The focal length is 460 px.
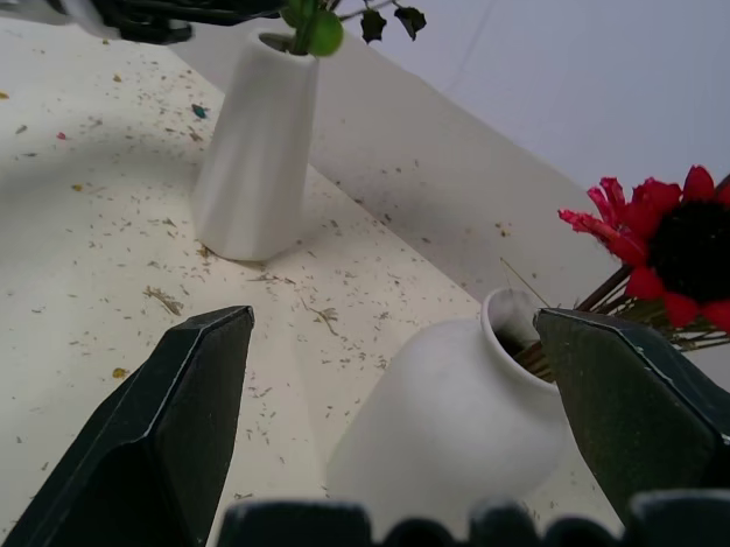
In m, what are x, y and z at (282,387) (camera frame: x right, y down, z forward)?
(-0.047, 0.066, 0.266)

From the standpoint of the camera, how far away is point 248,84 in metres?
0.257

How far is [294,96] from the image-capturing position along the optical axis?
10.21 inches

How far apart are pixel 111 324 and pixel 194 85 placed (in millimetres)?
325

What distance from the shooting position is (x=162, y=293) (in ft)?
0.924

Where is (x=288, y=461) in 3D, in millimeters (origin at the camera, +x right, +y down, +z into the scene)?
(-39, 97, 236)

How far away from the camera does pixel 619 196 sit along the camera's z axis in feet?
0.491

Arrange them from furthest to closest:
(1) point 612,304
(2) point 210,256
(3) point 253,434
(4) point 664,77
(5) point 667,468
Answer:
(4) point 664,77, (2) point 210,256, (3) point 253,434, (1) point 612,304, (5) point 667,468

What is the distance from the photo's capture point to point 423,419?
16.5 cm

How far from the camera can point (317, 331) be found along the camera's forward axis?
12.03 inches

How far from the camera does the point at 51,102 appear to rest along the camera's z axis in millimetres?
375

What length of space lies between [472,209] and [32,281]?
0.403 meters

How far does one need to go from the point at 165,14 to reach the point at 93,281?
155 millimetres

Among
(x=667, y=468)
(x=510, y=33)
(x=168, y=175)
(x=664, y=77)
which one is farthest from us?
(x=510, y=33)

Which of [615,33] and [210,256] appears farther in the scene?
[615,33]

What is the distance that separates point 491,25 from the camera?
0.679m

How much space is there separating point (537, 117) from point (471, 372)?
2.056 feet

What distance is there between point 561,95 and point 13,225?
2.163 feet

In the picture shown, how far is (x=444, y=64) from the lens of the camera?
0.743 metres

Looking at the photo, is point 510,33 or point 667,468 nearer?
point 667,468

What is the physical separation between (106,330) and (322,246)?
0.170m

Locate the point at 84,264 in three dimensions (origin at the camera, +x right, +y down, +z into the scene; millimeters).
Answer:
(-170, -6, 276)

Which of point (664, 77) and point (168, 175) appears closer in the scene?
point (168, 175)
